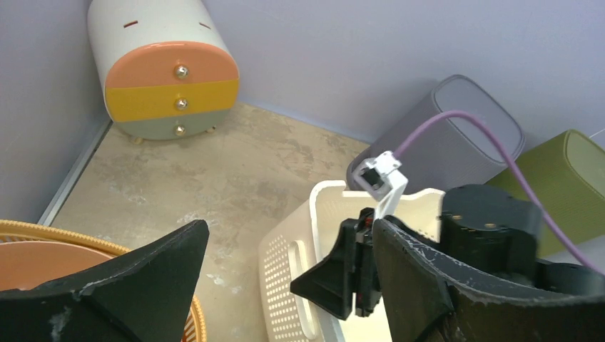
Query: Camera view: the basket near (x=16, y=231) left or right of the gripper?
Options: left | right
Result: left
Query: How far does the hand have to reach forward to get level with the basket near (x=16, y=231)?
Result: 2 in
